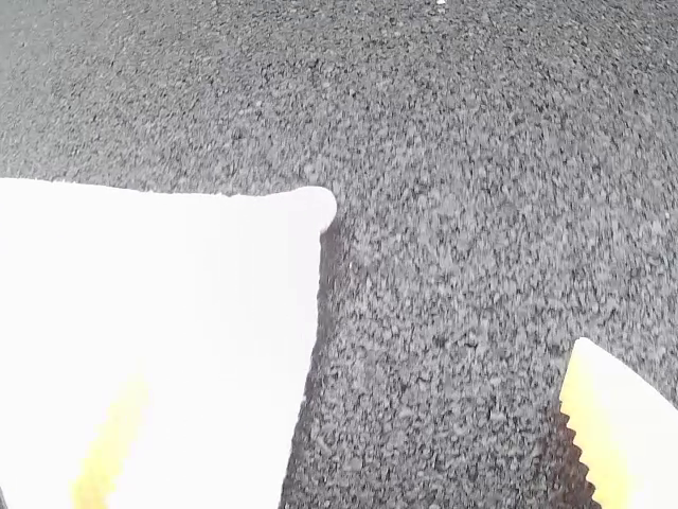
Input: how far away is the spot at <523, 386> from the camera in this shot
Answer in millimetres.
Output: Around 118 millimetres.
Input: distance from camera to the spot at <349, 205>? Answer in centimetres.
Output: Around 14.5 centimetres.
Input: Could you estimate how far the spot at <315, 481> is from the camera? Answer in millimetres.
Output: Around 120 millimetres.
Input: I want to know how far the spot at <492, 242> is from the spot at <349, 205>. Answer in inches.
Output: Around 1.4 inches.
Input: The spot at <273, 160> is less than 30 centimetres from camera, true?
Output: Yes.
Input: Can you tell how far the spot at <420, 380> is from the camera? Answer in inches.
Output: Around 4.9 inches.
